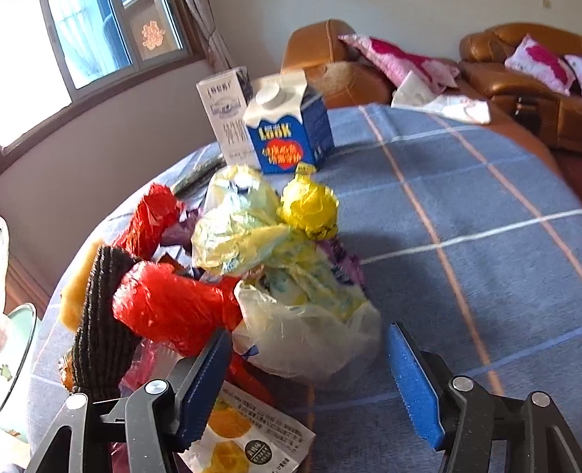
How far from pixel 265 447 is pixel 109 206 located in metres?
1.608

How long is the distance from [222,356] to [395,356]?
0.065 m

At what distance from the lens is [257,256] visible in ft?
0.410

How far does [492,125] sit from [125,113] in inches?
71.36

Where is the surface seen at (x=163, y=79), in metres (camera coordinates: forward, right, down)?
(1.665, -0.887, -1.096)

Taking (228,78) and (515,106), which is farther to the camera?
(515,106)

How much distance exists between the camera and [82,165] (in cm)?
116.9

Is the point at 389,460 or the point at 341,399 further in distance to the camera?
the point at 341,399

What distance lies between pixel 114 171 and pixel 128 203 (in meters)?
1.249

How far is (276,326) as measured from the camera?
111mm

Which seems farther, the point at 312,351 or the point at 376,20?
the point at 376,20

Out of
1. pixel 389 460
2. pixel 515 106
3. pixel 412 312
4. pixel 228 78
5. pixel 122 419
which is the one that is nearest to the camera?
pixel 122 419

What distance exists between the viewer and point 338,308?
0.419 feet

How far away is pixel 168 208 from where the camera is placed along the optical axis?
187 mm

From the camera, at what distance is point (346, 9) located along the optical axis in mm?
1807

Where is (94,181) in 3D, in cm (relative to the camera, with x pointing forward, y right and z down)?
(125.0, -102.4, -30.4)

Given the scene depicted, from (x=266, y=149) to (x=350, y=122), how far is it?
5.86 inches

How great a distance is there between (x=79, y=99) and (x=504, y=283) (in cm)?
179.6

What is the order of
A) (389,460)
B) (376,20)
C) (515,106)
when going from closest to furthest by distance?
(389,460) < (515,106) < (376,20)

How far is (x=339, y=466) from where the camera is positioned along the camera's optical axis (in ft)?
0.303

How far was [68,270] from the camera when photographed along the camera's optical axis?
0.312 m

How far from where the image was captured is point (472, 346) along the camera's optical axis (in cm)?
11.7

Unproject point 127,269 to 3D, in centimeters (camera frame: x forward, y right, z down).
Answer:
(13.5, -8.6, 1.6)
